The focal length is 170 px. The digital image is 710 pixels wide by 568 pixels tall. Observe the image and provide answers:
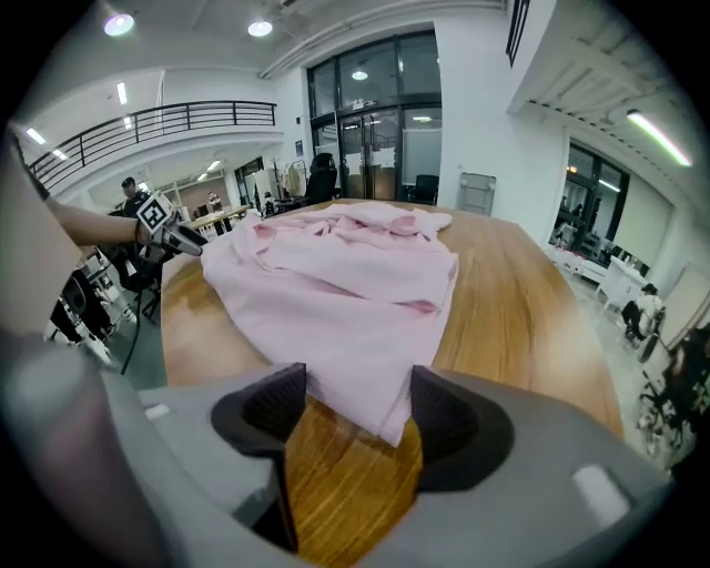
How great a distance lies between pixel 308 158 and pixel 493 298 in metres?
5.536

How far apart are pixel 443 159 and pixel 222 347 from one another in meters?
3.885

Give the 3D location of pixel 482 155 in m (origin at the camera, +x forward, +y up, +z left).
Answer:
(2.125, 2.313, -2.238)

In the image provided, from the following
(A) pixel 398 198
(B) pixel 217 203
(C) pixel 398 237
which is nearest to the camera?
(C) pixel 398 237

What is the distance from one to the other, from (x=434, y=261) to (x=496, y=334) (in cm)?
11.6

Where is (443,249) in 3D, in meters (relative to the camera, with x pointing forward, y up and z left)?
(0.232, 0.054, -0.129)

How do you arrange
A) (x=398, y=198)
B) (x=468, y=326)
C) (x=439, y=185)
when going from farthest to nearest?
(x=398, y=198)
(x=439, y=185)
(x=468, y=326)

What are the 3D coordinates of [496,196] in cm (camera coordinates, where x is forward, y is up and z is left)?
(233.6, 162.1, -256.6)

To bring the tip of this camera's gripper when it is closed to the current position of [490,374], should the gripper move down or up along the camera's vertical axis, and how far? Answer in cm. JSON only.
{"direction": "down", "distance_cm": 2.2}

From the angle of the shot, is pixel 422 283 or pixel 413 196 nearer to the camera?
pixel 422 283

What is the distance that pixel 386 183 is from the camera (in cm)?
369.6

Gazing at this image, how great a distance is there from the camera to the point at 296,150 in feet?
13.043

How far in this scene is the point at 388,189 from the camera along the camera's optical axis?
3.748 m

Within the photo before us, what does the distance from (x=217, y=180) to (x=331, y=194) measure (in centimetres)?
690.2

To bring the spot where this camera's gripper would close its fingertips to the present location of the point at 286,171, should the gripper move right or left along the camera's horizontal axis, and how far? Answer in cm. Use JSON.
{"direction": "left", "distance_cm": 206.4}

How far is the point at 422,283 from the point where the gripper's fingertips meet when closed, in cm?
12.2

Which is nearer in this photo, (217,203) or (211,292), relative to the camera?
(211,292)

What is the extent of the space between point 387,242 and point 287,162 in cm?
587.7

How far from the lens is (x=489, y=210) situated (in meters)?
2.458

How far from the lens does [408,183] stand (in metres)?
3.445

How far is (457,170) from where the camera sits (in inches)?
98.78

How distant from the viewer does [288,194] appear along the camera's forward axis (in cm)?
472.0

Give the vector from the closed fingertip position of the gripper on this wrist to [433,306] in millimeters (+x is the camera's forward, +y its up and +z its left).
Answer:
(50, 31, -82)

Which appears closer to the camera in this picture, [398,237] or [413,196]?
[398,237]

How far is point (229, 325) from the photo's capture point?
0.162 m

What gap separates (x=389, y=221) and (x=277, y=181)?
17.942 feet

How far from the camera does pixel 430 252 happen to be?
226mm
